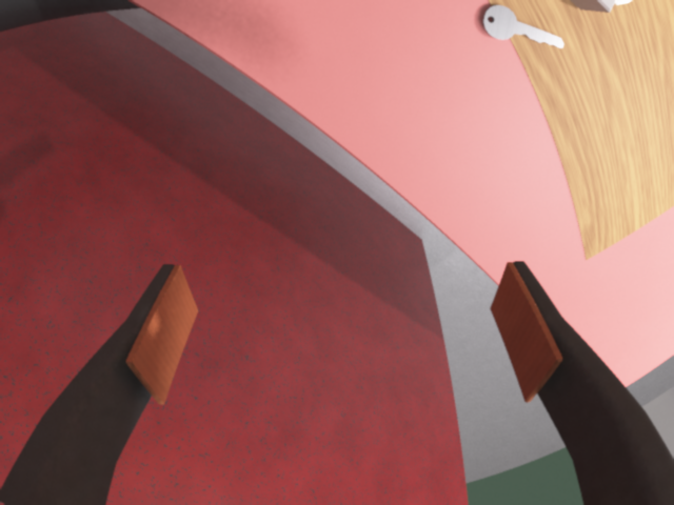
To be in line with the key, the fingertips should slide 9.3 cm right.
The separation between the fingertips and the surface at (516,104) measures 16.7 cm.
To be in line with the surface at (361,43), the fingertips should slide 1.0 cm right.
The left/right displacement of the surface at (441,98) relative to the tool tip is 5.7 cm right.
